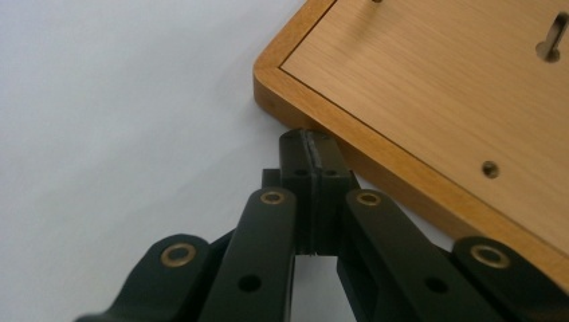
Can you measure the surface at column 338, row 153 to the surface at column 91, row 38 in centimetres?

Approximately 11.6 cm

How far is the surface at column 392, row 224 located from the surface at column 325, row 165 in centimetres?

Approximately 2.6 cm

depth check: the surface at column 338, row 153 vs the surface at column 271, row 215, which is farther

The surface at column 338, row 153

